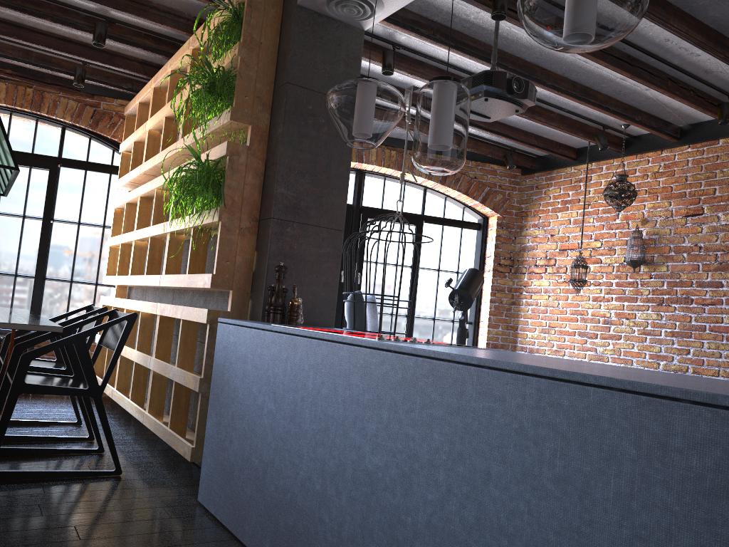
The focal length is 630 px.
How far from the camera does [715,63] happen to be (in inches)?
157

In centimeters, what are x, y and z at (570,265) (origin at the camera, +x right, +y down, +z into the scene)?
(183, -11, 561)

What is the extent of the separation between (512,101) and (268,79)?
134cm

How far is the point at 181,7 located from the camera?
13.0 feet

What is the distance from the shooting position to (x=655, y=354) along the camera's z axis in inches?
204

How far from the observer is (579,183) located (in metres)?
6.03

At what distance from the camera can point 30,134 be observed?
3856 cm

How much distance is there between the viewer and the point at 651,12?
3247 mm

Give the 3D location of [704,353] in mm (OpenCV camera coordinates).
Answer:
(2601, 581, 4830)

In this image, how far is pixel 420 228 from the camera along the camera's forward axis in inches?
262

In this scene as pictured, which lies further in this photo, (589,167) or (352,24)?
(589,167)

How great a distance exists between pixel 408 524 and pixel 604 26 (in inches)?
56.3

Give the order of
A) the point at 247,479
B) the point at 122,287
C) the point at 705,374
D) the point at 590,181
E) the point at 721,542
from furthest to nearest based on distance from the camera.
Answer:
the point at 590,181, the point at 122,287, the point at 705,374, the point at 247,479, the point at 721,542

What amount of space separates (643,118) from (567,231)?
1437 millimetres

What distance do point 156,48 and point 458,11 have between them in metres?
2.15

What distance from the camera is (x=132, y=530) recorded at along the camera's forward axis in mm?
2445

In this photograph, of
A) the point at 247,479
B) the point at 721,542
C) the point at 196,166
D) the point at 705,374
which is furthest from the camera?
the point at 705,374

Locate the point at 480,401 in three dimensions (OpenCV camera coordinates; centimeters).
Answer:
(26, 28, 141)

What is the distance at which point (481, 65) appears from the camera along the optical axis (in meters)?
4.37

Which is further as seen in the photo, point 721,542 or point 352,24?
point 352,24

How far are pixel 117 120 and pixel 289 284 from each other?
345cm

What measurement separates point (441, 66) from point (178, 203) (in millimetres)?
2285

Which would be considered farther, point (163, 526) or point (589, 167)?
point (589, 167)
